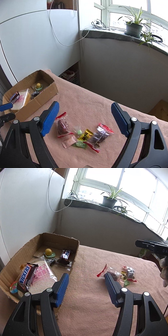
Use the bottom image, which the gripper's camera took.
the green wrapper seen at (52, 255) camera range = 270 millimeters.
straight-line distance the green wrapper seen at (52, 255) to the spot at pixel (134, 217) = 1774 millimeters.
the spot at pixel (134, 217) distance from lens = 1333 millimeters.
depth at the spot at pixel (100, 251) = 377 millimeters.
the spot at pixel (35, 212) distance to camera = 308 millimeters.
viewer distance to the spot at pixel (90, 194) = 1165 millimeters.
